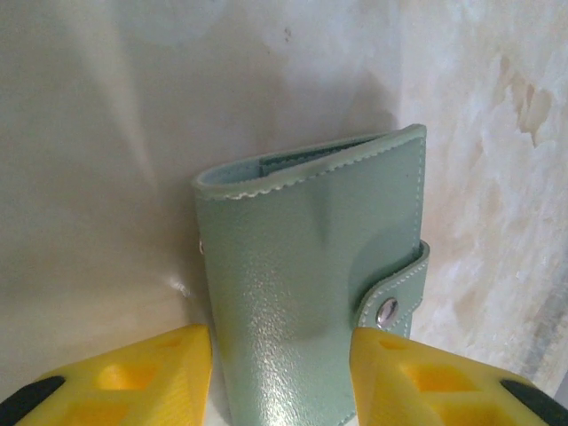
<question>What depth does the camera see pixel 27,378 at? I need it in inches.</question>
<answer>3.0in.</answer>
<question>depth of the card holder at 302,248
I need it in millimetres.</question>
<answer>83mm.</answer>
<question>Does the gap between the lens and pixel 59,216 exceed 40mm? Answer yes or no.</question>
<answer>Yes.</answer>
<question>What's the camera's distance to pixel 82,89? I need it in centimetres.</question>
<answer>6.5cm.</answer>
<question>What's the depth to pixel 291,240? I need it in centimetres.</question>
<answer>8.0cm.</answer>
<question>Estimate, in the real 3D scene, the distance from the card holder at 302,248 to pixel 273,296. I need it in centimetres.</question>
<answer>1.3cm.</answer>
